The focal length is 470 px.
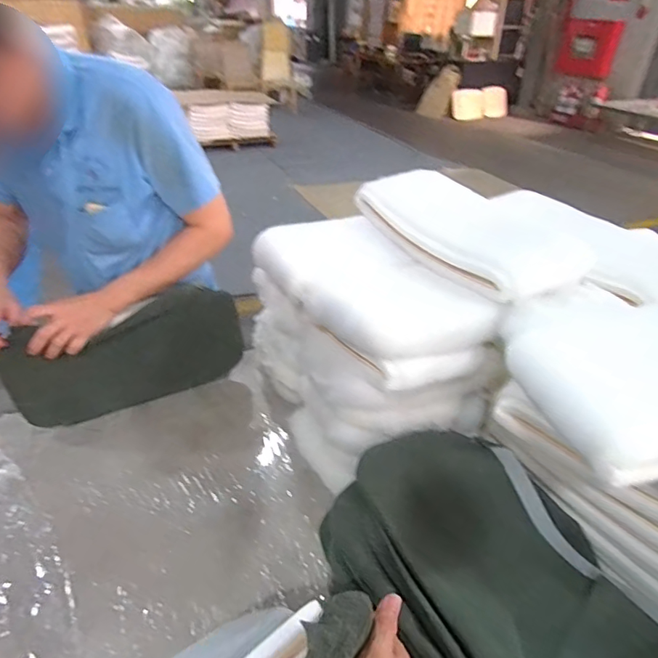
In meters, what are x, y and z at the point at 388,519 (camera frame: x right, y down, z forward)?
(0.080, 0.257, 0.640)

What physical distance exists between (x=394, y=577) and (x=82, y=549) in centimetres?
51.6

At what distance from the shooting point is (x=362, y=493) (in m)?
0.676

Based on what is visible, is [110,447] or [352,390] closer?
[352,390]

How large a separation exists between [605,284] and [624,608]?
47.0 cm

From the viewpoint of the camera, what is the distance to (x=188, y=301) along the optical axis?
98.1 centimetres

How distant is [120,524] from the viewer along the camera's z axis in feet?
2.666

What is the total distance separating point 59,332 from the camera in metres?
0.856

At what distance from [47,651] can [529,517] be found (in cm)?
68.6

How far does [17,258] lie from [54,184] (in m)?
0.235

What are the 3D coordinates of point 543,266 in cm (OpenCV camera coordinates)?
(38.3, -11.2, 84.6)

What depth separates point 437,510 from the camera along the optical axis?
2.172ft

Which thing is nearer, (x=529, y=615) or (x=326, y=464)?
(x=529, y=615)

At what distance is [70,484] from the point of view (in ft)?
2.810

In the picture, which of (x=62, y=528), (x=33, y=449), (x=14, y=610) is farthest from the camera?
(x=33, y=449)

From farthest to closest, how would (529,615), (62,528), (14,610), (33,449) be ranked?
(33,449) > (62,528) > (14,610) > (529,615)

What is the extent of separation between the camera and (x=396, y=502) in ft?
2.161

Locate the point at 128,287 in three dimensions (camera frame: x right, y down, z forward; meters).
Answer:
(-0.385, -0.080, 0.912)

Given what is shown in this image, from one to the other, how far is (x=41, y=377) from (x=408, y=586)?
74.2 cm

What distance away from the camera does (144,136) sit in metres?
0.803

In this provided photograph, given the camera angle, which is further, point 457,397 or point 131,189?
point 131,189

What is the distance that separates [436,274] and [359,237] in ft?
0.573

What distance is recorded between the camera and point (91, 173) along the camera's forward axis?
82.8 centimetres
